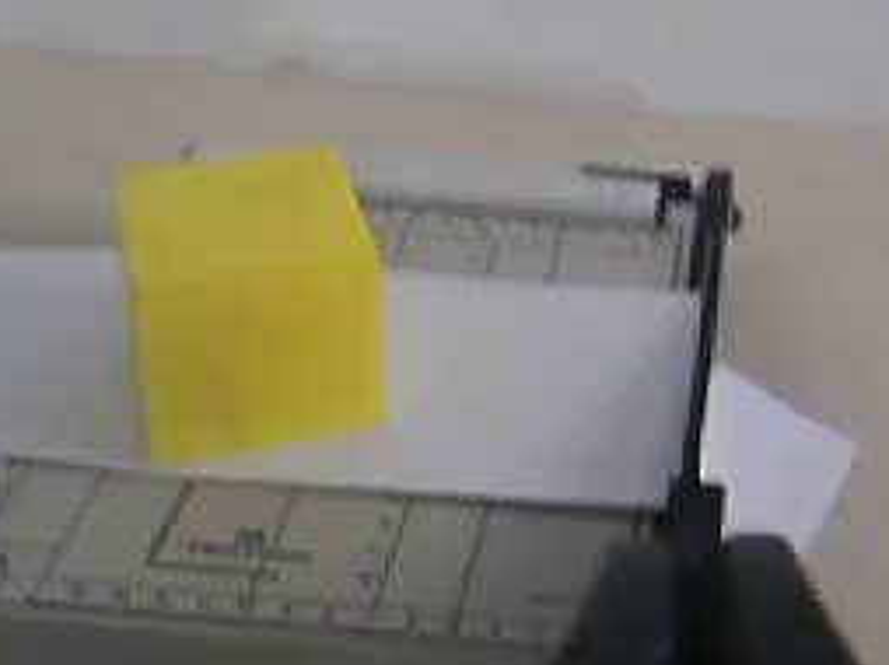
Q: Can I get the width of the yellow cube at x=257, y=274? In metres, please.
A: 0.061 metres
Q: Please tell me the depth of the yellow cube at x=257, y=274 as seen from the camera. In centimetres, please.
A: 43.6 centimetres
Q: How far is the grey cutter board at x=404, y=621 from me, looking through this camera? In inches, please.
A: 16.2 inches
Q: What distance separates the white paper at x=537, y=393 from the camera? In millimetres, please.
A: 493 millimetres
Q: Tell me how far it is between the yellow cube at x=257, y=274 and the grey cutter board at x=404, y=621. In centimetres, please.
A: 9.5 centimetres
